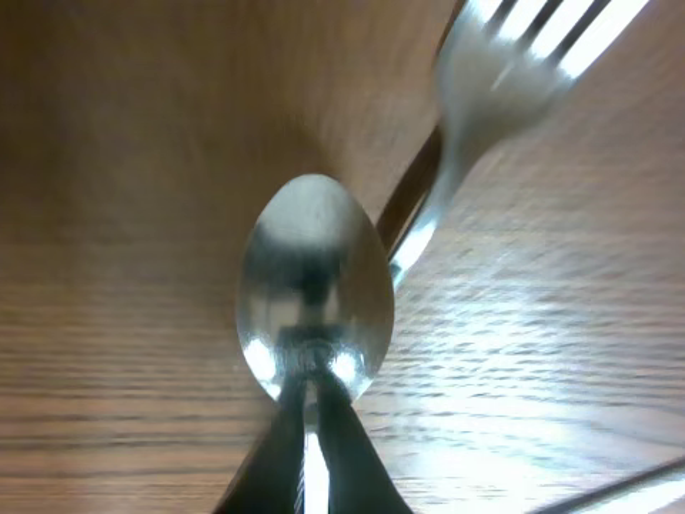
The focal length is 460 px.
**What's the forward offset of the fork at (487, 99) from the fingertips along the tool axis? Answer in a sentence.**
The approach depth from the fingertips to the fork at (487, 99) is about 1.8 centimeters.

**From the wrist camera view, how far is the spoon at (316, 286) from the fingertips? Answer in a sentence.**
Right now, the spoon at (316, 286) is 3.2 centimeters from the gripper tips.

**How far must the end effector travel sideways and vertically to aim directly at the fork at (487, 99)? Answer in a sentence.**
The lateral and vertical move bringing the gripper in line with the fork at (487, 99) is 3.2 centimeters right and 6.2 centimeters up.

